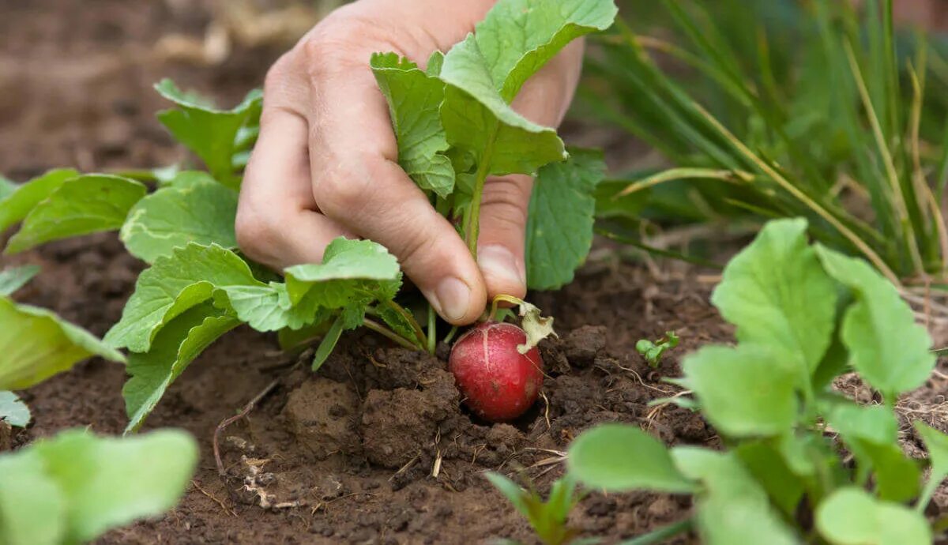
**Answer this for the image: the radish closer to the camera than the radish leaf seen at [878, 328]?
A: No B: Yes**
A

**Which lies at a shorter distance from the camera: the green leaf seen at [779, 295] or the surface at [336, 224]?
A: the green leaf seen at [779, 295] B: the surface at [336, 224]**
A

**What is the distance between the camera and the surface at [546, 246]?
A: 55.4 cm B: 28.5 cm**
A

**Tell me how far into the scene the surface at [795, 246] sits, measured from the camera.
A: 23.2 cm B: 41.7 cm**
B

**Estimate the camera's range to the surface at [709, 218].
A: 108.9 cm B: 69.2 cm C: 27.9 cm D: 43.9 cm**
B

